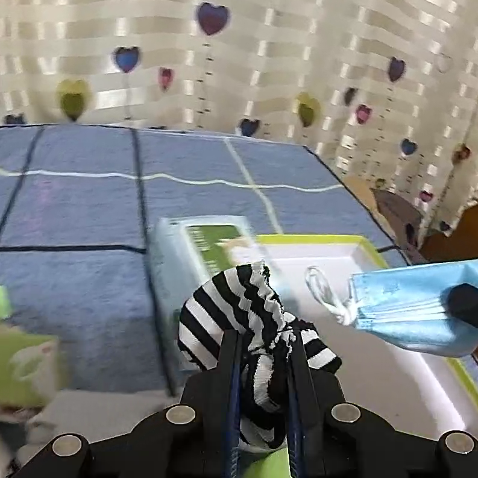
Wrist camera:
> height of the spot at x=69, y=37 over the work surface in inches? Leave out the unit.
5.8
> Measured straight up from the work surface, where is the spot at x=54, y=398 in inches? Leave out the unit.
2.1
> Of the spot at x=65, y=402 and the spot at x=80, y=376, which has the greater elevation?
spot at x=65, y=402
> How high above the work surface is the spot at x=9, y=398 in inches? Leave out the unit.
2.0
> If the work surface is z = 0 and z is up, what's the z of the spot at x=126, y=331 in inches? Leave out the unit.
0.0
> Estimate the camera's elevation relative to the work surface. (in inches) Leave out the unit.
10.1
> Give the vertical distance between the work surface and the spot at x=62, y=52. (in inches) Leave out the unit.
4.7
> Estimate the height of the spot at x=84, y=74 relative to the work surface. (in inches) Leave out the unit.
3.3
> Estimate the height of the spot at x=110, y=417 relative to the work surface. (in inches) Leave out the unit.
2.7
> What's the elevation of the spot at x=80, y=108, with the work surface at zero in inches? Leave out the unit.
1.0
